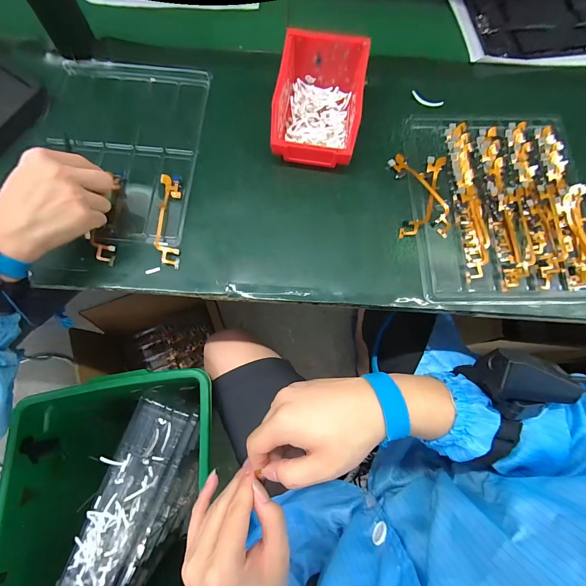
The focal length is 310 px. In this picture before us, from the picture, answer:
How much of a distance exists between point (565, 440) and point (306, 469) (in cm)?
20.4

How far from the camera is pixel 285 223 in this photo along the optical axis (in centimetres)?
40.4

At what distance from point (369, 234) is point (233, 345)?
0.28m

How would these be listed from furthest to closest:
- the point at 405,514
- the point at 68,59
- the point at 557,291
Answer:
1. the point at 68,59
2. the point at 557,291
3. the point at 405,514

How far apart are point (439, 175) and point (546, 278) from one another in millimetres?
188

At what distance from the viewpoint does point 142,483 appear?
46.4 cm

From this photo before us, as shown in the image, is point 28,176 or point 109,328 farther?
point 109,328

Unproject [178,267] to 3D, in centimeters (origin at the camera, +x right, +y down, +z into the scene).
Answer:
(-14.5, -3.1, 38.3)

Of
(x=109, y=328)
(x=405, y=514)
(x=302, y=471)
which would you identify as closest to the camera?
(x=302, y=471)

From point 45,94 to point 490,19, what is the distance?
727 mm

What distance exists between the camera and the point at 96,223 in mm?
363

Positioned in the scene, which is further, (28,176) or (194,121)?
(194,121)

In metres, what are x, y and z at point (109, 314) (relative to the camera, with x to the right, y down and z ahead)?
(-0.531, 0.066, 0.867)

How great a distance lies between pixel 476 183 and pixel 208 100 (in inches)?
15.68

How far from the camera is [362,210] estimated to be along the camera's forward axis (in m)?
0.42

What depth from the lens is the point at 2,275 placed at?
301 millimetres

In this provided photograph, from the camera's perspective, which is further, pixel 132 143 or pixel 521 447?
pixel 132 143

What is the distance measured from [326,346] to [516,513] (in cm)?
89.6

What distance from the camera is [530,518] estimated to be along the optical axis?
191 mm

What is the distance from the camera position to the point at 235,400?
503mm

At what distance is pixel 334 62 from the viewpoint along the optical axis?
44.3 cm

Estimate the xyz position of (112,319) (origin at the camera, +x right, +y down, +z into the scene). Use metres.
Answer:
(-0.529, 0.081, 0.876)

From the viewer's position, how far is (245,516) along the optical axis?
0.23 m
